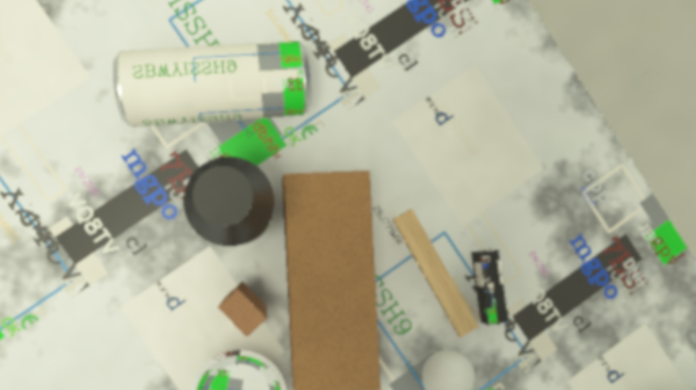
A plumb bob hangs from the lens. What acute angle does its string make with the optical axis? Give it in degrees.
Roughly 8 degrees.
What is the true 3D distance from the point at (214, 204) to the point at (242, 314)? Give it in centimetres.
Roughly 11.7 cm.
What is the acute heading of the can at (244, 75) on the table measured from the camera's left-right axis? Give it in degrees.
Roughly 5 degrees.
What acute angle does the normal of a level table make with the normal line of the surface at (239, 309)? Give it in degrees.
Roughly 1 degree.
